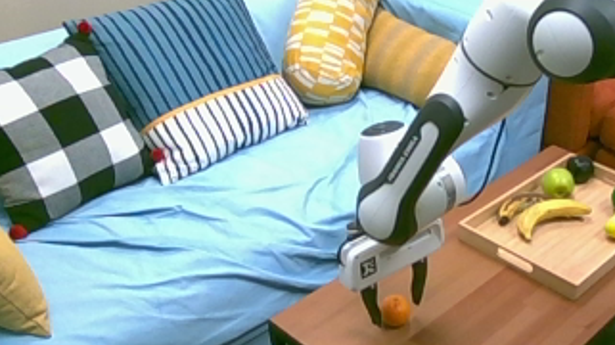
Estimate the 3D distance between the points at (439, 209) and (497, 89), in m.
0.23
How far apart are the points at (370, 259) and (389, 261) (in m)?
0.04
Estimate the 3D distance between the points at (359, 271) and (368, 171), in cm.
16.5
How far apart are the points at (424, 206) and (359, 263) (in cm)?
19.5
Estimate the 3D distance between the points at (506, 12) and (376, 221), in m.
0.34
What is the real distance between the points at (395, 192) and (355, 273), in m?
0.22
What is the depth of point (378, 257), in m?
1.23
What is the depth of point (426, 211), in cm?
106.9
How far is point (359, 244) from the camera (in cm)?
120.5
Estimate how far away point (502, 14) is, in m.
0.89
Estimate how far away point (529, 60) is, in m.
0.91
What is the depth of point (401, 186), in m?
1.02
